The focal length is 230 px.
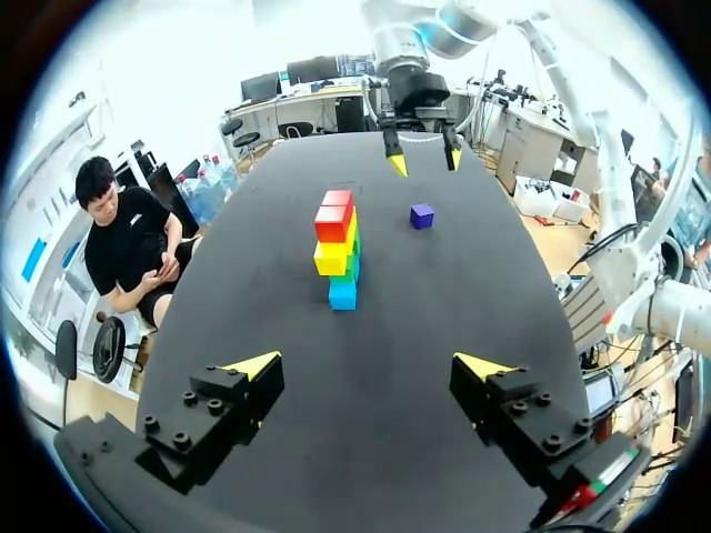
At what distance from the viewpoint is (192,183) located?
1.49 m

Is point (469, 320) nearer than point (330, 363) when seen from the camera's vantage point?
No

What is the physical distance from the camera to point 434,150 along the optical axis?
616 millimetres

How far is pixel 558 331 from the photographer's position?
25.4 cm

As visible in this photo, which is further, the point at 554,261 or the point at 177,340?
the point at 554,261

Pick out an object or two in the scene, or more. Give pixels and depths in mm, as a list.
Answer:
- lone purple cube [421, 217]: 374 mm

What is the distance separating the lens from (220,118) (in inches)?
79.36

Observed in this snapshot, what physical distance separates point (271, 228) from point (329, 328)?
0.24 m

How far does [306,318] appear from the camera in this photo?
301mm

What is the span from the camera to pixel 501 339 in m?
0.26

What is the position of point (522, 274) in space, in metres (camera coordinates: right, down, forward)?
(0.257, 0.006, 0.322)

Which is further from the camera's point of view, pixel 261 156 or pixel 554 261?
pixel 261 156

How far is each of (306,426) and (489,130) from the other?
302.2 centimetres

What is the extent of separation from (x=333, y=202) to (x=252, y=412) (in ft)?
0.76

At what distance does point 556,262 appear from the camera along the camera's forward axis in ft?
4.24

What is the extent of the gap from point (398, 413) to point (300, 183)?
51.1 cm

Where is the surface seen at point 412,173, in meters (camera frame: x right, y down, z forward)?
(0.112, -0.236, 0.522)

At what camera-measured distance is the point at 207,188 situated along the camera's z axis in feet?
4.84
